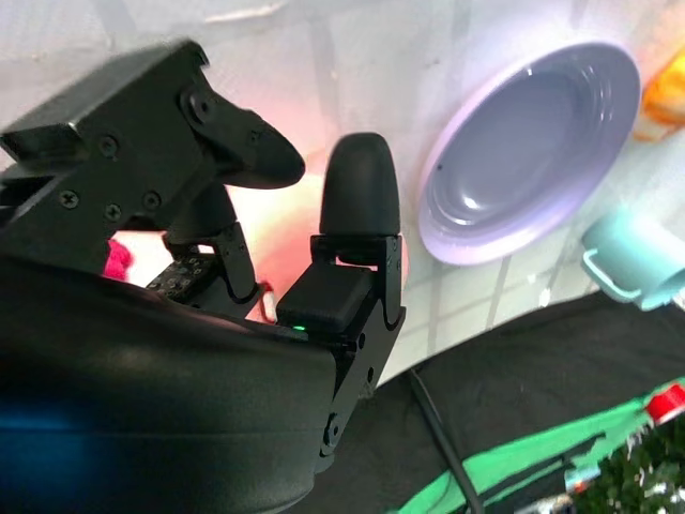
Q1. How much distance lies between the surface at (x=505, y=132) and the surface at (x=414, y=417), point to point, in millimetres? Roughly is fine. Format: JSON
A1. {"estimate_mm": 569}

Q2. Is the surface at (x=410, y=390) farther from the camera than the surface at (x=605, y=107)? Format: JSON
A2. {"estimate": true}

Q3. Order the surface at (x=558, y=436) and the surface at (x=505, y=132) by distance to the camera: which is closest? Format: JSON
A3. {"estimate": "surface at (x=505, y=132)"}

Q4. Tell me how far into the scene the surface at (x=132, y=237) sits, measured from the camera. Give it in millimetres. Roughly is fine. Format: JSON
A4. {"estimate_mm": 250}

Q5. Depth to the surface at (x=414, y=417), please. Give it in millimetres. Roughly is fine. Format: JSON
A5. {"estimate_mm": 746}

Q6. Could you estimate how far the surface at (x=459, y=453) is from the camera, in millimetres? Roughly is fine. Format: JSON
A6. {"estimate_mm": 751}

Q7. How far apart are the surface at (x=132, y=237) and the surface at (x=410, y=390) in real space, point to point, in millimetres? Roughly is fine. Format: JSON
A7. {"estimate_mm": 630}

